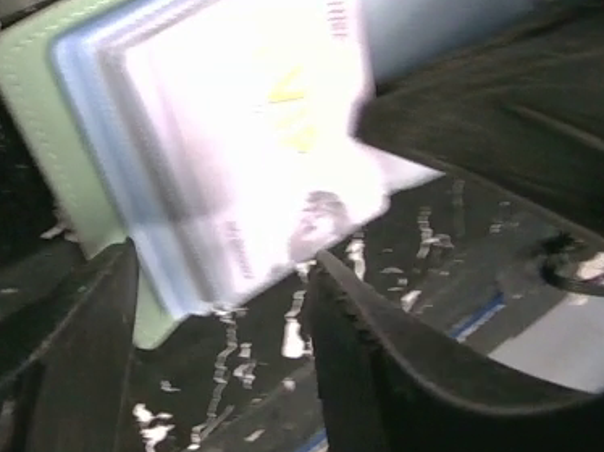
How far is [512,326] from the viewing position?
43.3 centimetres

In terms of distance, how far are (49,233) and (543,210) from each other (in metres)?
0.124

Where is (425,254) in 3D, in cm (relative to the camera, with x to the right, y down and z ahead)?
(5.4, 1.2, 29.2)

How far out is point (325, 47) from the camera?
0.155 metres

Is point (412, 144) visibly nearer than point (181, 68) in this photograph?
No

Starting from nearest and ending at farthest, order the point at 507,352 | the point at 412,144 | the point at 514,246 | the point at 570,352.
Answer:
the point at 412,144, the point at 514,246, the point at 507,352, the point at 570,352

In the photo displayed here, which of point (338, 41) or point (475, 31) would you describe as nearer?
point (338, 41)

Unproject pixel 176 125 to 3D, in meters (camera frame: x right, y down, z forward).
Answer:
(-0.028, -0.023, 0.139)

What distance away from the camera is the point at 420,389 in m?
0.070

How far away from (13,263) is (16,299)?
12 millimetres

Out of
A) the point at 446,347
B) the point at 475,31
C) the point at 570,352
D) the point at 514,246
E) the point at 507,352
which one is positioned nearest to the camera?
the point at 446,347

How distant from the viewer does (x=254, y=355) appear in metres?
0.243

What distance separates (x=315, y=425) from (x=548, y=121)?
211 millimetres

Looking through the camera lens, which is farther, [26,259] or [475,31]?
[475,31]

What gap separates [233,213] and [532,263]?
273mm

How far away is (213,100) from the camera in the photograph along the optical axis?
5.58 inches

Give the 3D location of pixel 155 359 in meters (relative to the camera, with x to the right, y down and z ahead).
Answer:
(-0.047, 0.043, 0.204)

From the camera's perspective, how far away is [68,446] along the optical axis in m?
0.090

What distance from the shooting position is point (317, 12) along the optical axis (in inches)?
5.80

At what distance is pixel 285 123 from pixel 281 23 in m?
0.027

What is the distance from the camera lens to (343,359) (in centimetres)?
10.8

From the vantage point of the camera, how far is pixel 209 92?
0.140m

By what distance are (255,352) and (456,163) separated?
0.112m
